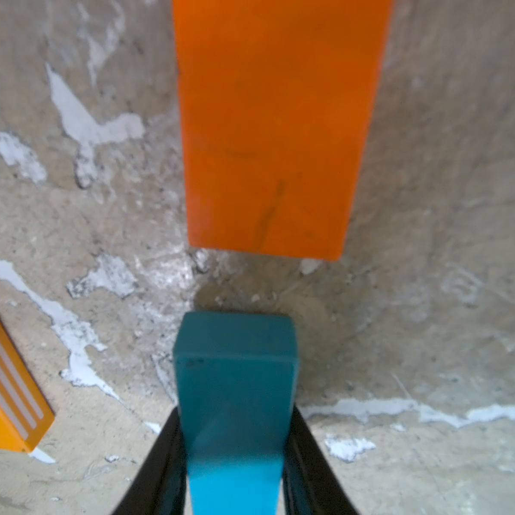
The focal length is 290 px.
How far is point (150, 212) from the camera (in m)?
0.07
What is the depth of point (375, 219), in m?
0.06
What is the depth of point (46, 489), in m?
0.16
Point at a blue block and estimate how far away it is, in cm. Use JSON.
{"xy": [235, 352], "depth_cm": 6.7}
